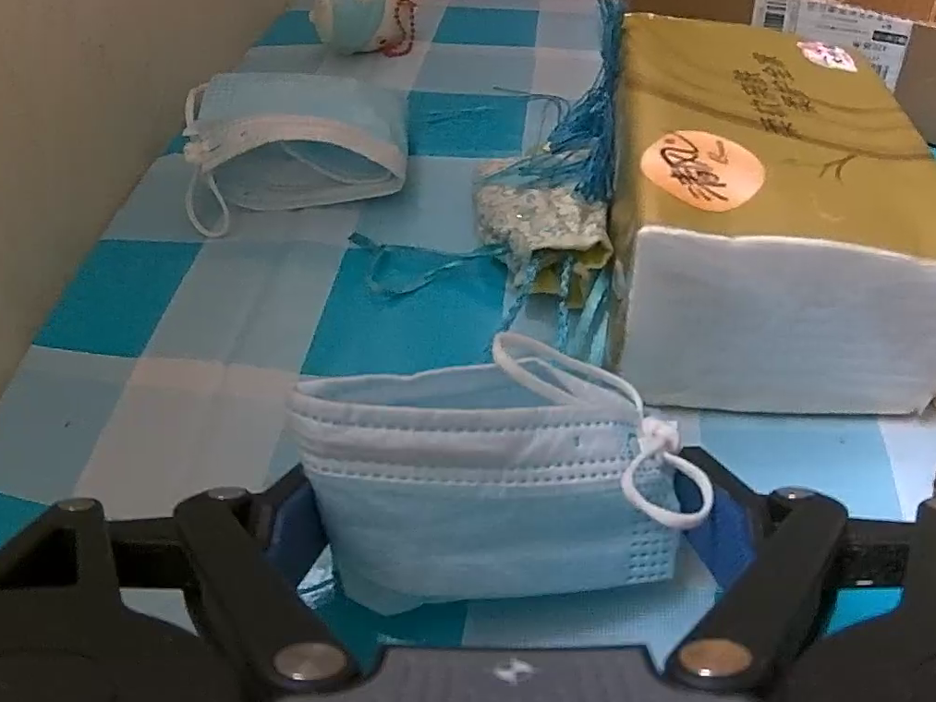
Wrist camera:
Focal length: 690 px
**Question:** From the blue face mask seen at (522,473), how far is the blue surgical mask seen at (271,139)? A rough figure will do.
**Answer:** 15 cm

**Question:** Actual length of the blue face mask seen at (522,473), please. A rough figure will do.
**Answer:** 7 cm

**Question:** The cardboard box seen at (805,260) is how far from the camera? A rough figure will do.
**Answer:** 14 cm

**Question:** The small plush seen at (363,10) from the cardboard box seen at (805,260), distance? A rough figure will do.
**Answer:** 26 cm

